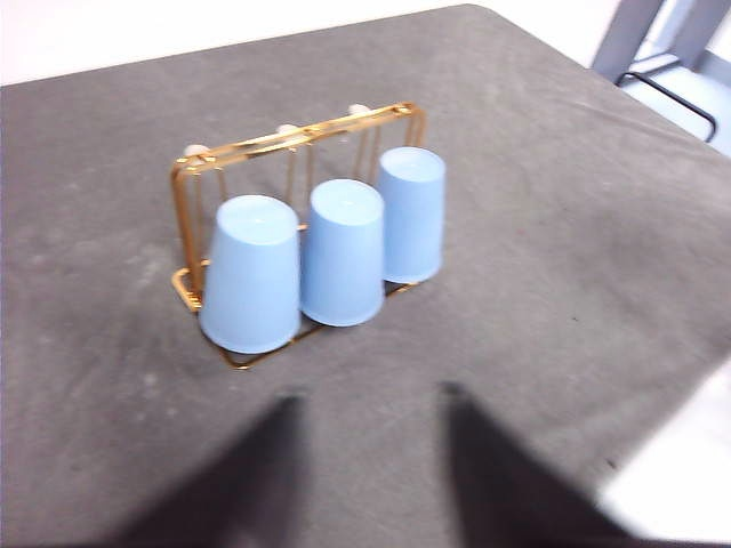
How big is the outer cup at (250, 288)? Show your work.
True size ≈ 12.6 cm
Edges: (250, 195), (250, 353)
Size in the image = 353 − 195 = 158 px
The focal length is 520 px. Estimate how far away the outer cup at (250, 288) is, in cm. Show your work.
Depth = focal length × true size ÷ size in the image = 520 × 12.6 ÷ 158 = 41.5 cm
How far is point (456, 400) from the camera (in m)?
0.477
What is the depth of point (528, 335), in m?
0.543
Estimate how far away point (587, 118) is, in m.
0.876
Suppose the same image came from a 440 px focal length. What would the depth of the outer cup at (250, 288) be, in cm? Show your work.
Depth = focal length × true size ÷ size in the image = 440 × 12.6 ÷ 158 = 35.1 cm
